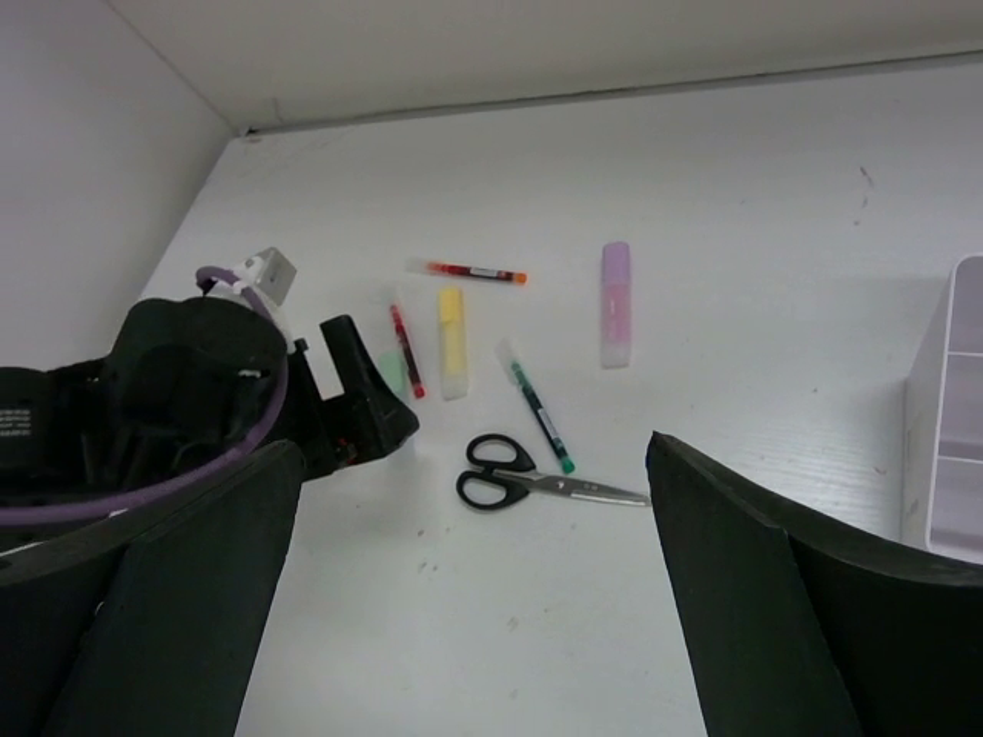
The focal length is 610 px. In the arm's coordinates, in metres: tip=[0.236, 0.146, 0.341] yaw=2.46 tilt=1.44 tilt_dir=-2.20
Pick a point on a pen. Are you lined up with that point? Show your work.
Pen: pixel (507, 353)
Going straight down, the gripper lands at: (663, 636)
Offset right in the picture ≈ -0.101 m
Offset up in the picture ≈ 0.243 m
Picture right, in the arm's axes = (cos(yaw), sin(yaw)) = (cos(2.46), sin(2.46)) = (-0.777, 0.630)
Picture up, in the arm's axes = (-sin(yaw), cos(yaw)) = (-0.630, -0.777)
Move = offset right * picture right + offset up * picture up = -0.101 * (-0.777, 0.630) + 0.243 * (-0.630, -0.777) = (-0.075, -0.252) m
New position = tip + move = (0.236, 0.146) + (-0.075, -0.252) = (0.161, -0.106) m
Length of the move = sqrt((-0.075)^2 + (-0.252)^2) = 0.263 m
Lined up (within 0.02 m)? 0.263 >= 0.02, so no
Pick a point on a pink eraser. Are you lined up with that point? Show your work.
Pink eraser: pixel (616, 264)
Going straight down, the gripper lands at: (663, 636)
Offset right in the picture ≈ 0.009 m (measured in the arm's xy plane; from this camera angle, the point appears left of the landing spot)
Offset up in the picture ≈ 0.301 m
Picture right, in the arm's axes = (cos(yaw), sin(yaw)) = (cos(2.46), sin(2.46)) = (-0.777, 0.630)
Picture up, in the arm's axes = (-sin(yaw), cos(yaw)) = (-0.630, -0.777)
Move = offset right * picture right + offset up * picture up = 0.009 * (-0.777, 0.630) + 0.301 * (-0.630, -0.777) = (-0.197, -0.228) m
New position = tip + move = (0.236, 0.146) + (-0.197, -0.228) = (0.039, -0.082) m
Length of the move = sqrt((-0.197)^2 + (-0.228)^2) = 0.301 m
Lined up (within 0.02 m)? 0.301 >= 0.02, so no
